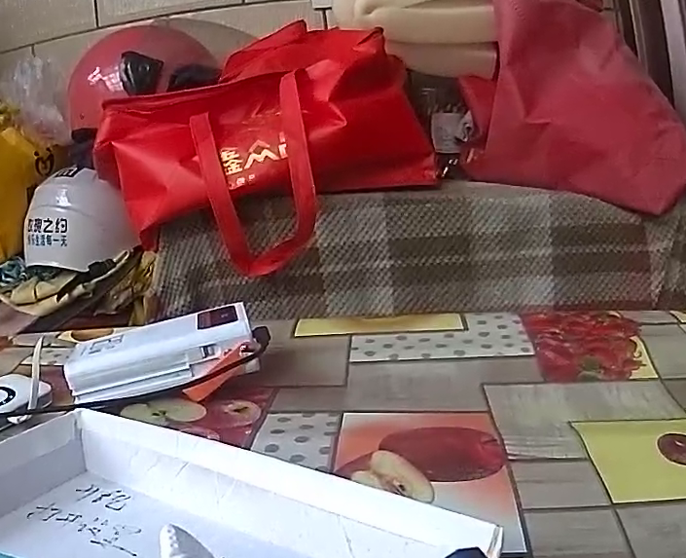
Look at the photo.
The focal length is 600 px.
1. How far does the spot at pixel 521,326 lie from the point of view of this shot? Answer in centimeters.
52.8
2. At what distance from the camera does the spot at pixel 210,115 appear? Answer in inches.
27.7
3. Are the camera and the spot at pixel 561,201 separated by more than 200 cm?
No
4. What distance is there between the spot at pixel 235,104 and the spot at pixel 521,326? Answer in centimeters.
41.8
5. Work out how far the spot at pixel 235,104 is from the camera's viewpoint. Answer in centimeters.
70.5
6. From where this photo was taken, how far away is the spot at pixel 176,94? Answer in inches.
27.7
